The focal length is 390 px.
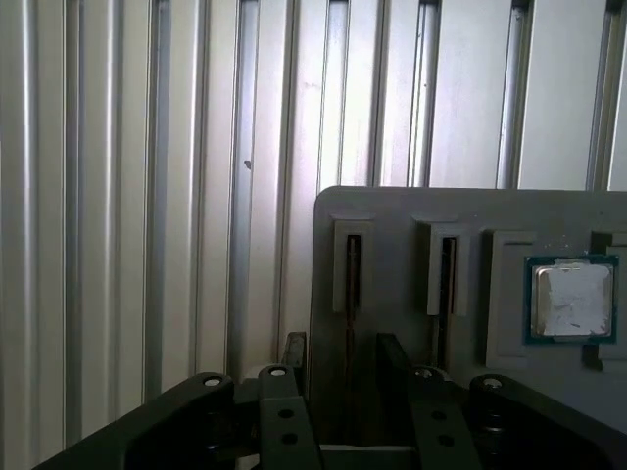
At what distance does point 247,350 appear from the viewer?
7.08 inches

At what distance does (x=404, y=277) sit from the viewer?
16.6 cm

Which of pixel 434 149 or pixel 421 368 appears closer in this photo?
pixel 421 368

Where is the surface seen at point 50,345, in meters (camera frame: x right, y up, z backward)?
(-0.127, -0.051, -0.184)

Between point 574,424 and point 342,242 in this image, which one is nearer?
point 574,424

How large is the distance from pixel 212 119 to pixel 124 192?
0.172ft

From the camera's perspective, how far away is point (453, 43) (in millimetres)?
165

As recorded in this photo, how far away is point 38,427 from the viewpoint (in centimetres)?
18.8

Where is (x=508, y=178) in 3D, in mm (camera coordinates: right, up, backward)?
(85, 27, -168)

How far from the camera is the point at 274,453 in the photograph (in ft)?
0.248

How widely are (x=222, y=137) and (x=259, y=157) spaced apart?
19 millimetres

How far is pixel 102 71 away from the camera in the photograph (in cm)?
17.3

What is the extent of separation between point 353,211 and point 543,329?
9.0cm

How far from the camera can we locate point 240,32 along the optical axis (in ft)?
0.558

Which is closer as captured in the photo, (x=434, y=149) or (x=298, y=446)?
(x=298, y=446)

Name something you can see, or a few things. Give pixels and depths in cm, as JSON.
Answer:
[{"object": "table", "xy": [119, 196], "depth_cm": 17.7}, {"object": "grey holder", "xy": [411, 210], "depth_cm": 16.3}, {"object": "square metal-topped processor chip", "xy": [573, 303], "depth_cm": 15.3}]

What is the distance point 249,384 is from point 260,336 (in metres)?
0.066

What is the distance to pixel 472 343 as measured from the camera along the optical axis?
6.53 inches
